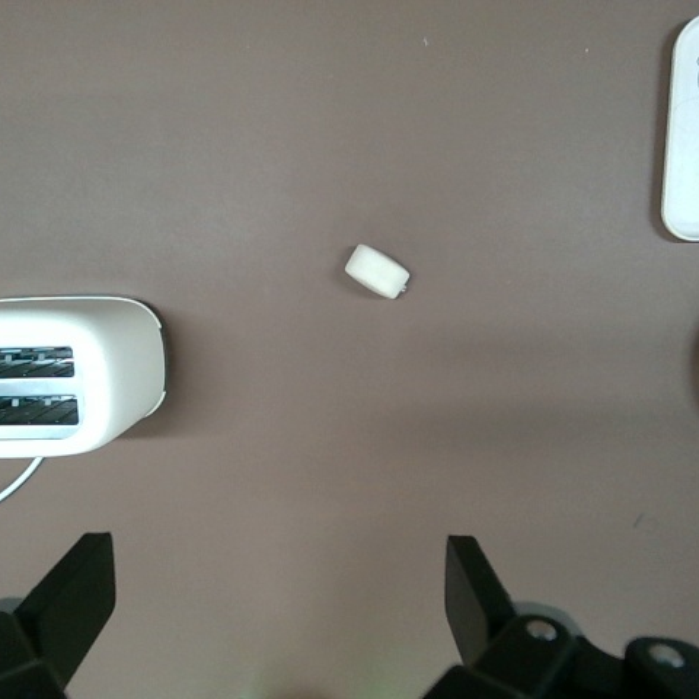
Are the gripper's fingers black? Yes, the gripper's fingers are black.
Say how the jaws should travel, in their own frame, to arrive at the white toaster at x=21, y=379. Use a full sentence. The fingertips will meet the white toaster at x=21, y=379 after a gripper-frame move of 24.8 cm to the left, 1.3 cm up and 33.1 cm forward.
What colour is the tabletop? The tabletop is a greyish brown.
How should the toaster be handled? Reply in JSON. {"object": "toaster", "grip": "hold the outer sides of the body", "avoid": ["reaching into the slots", "pulling on the cord"], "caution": "make sure it is unplugged and cool first"}
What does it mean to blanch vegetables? Boil briefly, then chill in ice water.
